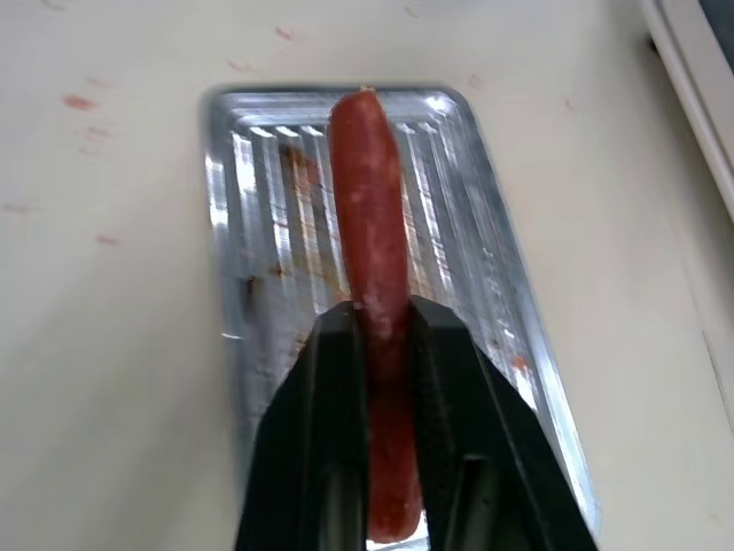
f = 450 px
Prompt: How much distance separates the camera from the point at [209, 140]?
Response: around 20.5 cm

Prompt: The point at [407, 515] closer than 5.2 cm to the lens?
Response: no

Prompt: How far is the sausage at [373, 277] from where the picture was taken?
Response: around 8.9 cm

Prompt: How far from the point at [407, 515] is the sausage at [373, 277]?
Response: around 4.9 cm

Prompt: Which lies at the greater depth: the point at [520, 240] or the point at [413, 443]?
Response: the point at [520, 240]

